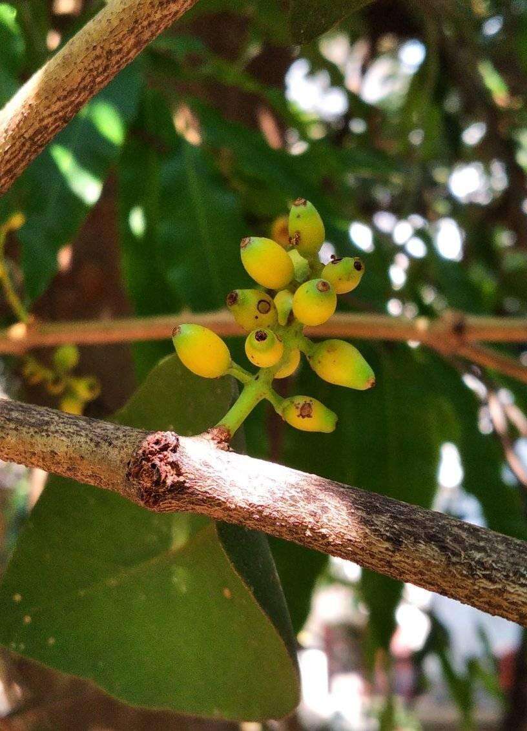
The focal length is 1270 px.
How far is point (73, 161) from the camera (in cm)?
27.9
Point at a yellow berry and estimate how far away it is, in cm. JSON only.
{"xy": [341, 365], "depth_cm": 19.2}
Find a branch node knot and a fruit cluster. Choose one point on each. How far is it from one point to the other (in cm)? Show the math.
Branch node knot: at (155, 469), depth ~ 15.9 cm
Fruit cluster: at (282, 323), depth ~ 19.3 cm
Offset across the image ~ 2.5 cm
Depth offset = 19.3 - 15.9 = 3.4 cm
Total distance = sqrt(offset across the image**2 + depth offset**2) = sqrt(2.5**2 + 3.4**2) = 4.2 cm
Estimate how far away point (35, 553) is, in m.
0.236
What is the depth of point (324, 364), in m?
0.193
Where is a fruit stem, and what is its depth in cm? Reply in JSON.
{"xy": [247, 400], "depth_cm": 18.1}
